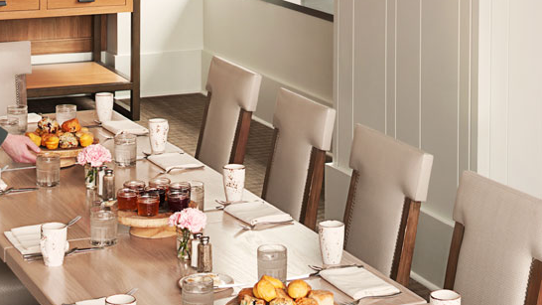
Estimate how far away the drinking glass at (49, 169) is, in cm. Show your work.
Endpoints: (47, 151), (47, 187)
Physical size ≈ 10.8 cm
Apparent size = 187 − 151 = 36 px
Focal length ≈ 1210 px
Distance = focal length × physical size / apparent size = 1210 × 10.8 / 36 = 363.0 cm
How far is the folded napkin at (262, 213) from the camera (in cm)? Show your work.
Endpoints: (224, 209), (292, 219)
Physical size ≈ 19.2 cm
Apparent size = √((292 − 224)² + (219 − 209)²) = 69 px
Distance = focal length × physical size / apparent size = 1210 × 19.2 / 69 = 336.7 cm
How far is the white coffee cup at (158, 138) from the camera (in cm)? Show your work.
Endpoints: (158, 118), (160, 154)
Physical size ≈ 12.1 cm
Apparent size = √((160 − 158)² + (154 − 118)²) = 36 px
Distance = focal length × physical size / apparent size = 1210 × 12.1 / 36 = 406.7 cm
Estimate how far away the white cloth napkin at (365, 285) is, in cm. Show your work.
Endpoints: (319, 273), (400, 292)
Physical size ≈ 19.3 cm
Apparent size = √((400 − 319)² + (292 − 273)²) = 83 px
Distance = focal length × physical size / apparent size = 1210 × 19.3 / 83 = 281.4 cm
